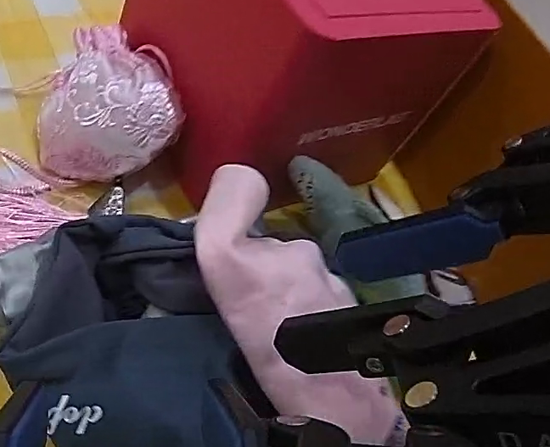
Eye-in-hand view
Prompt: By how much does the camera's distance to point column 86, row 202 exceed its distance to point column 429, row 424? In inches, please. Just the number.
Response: 5

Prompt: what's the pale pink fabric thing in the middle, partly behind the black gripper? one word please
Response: sock

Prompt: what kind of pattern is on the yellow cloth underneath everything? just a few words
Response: yellow and white checks

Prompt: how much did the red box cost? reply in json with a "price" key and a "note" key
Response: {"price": null, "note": "can't tell the price from the photo"}

